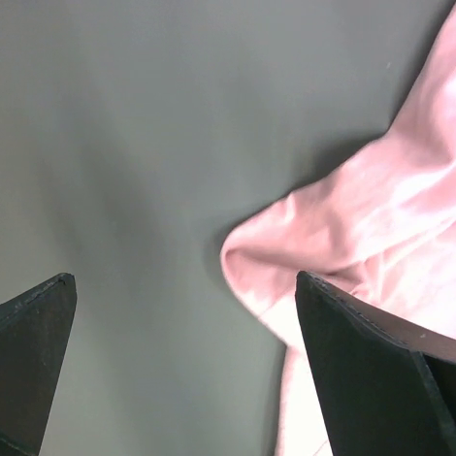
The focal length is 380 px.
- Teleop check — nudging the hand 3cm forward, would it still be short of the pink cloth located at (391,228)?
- yep
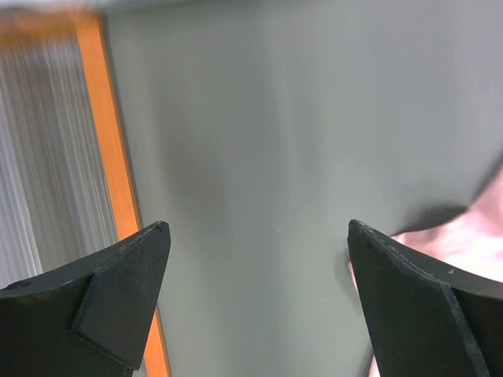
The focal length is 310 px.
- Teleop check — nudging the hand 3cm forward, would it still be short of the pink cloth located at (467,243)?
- yep
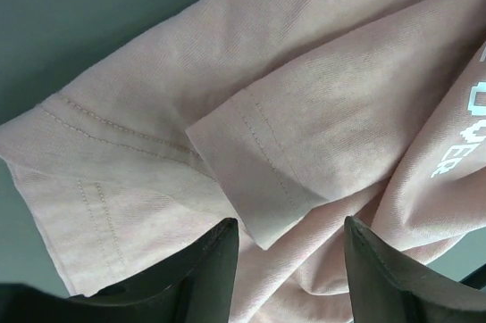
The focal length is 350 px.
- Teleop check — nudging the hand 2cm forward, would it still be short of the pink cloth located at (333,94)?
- yep
